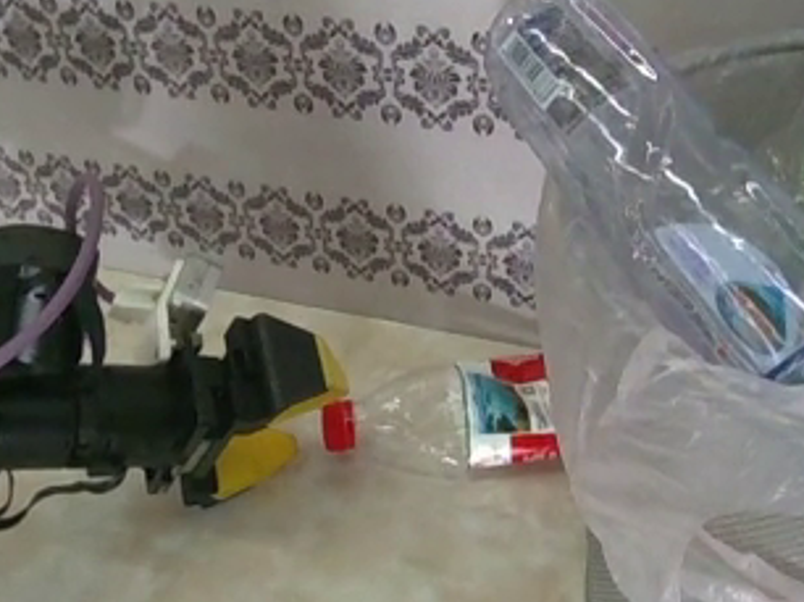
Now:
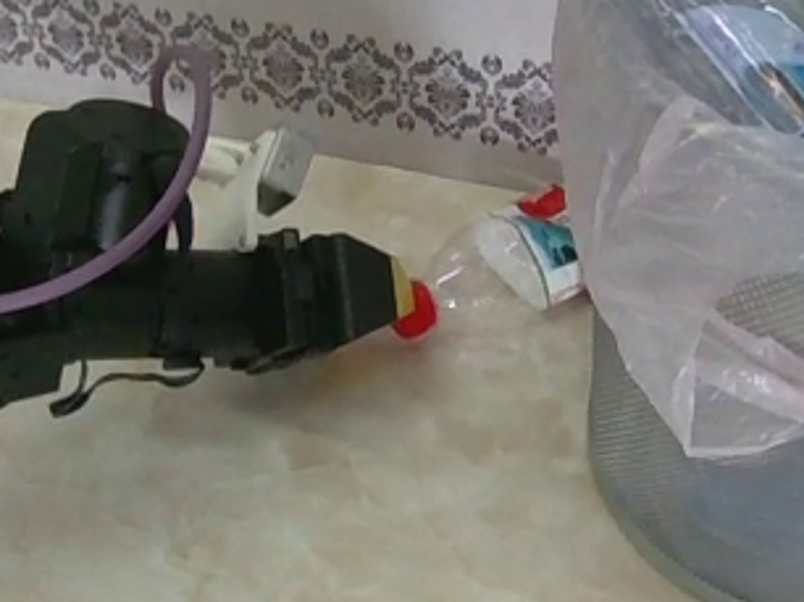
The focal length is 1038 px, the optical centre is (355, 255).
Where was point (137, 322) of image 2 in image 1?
moved
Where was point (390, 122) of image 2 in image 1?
[384, 278]
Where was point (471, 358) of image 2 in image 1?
[468, 522]
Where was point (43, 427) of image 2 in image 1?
[42, 601]
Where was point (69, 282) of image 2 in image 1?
moved
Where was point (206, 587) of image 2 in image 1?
out of view
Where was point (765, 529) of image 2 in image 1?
out of view
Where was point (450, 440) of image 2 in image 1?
out of view
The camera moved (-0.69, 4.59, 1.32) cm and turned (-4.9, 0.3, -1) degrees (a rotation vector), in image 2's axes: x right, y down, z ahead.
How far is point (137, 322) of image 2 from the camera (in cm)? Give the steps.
Same point in image 1: it moved, so can't triangulate
Depth by eye ≈ 45.9 cm
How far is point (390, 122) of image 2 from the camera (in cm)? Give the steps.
Same point in image 1: (384, 278)
Lens distortion: small
Corrected for the turn = (384, 278) rotated by (4.9, -0.3, 1) degrees = (379, 190)
Shift in y = 190 - 122 = 68 px
Pixels from centre = 190 - 255 = -65 px
Depth = (focal length · move down - pixels from centre · move ahead) / shift = (1038 · 4.59 - (-65) · 1.32) / 68 = (4764.42 - (-85.8)) / 68 = 4850.22 / 68 = 71.3 cm
